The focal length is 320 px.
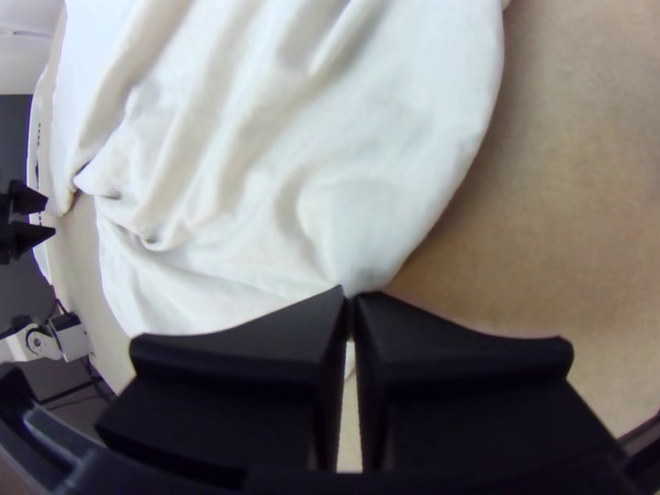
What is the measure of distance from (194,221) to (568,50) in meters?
0.16

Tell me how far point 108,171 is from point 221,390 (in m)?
0.20

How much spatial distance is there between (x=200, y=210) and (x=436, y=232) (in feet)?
0.32

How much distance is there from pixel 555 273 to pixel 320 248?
0.08 metres

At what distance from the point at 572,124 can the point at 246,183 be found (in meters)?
0.12

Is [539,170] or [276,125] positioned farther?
[276,125]

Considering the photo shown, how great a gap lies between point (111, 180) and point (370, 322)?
0.20 meters

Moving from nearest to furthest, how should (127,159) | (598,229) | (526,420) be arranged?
1. (526,420)
2. (598,229)
3. (127,159)

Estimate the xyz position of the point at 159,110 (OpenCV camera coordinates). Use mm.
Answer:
(-95, -71, 142)

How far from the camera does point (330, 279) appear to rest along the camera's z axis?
10.8cm

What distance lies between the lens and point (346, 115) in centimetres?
9.3

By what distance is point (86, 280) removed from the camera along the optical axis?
300 millimetres

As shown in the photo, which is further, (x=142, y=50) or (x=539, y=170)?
(x=142, y=50)

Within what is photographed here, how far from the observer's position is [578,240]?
7.4 centimetres

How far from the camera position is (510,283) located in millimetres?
88

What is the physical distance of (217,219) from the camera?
0.424 ft

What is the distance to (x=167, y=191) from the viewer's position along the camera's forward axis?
14.1 cm

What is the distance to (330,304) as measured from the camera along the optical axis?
0.08m

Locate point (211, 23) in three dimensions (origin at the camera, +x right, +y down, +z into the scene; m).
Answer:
(-0.058, -0.100, 0.110)

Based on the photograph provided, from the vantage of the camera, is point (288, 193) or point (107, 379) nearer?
point (288, 193)

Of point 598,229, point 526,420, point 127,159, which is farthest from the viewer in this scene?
point 127,159

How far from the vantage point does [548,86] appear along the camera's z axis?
67 millimetres

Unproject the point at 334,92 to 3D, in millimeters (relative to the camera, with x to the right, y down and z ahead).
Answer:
(1, -50, 94)
